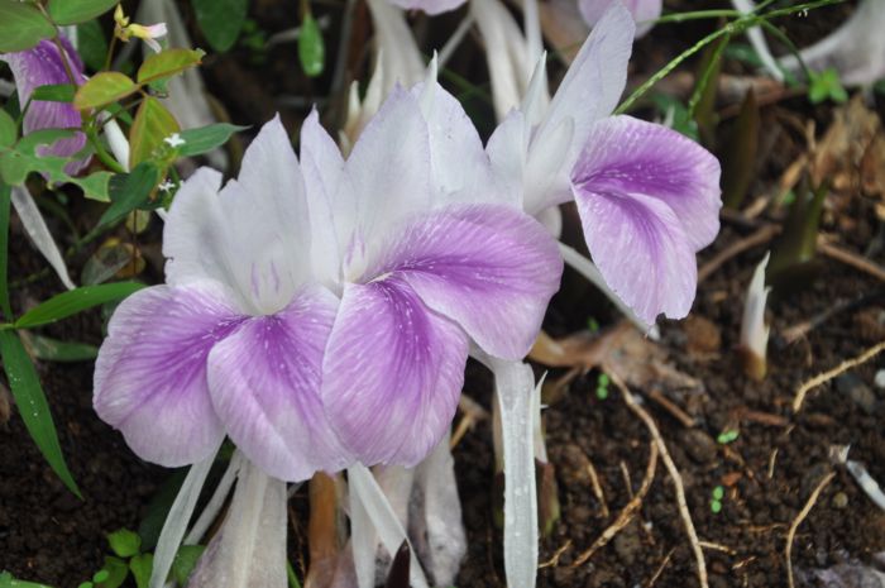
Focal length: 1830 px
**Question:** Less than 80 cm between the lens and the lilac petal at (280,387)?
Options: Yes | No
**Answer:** Yes

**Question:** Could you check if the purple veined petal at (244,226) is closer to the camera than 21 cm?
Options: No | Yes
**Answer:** No

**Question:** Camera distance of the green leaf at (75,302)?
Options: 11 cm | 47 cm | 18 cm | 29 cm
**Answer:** 47 cm

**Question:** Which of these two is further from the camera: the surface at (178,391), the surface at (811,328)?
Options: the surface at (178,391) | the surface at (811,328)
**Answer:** the surface at (811,328)

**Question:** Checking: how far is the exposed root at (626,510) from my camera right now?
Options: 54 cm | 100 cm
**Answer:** 54 cm

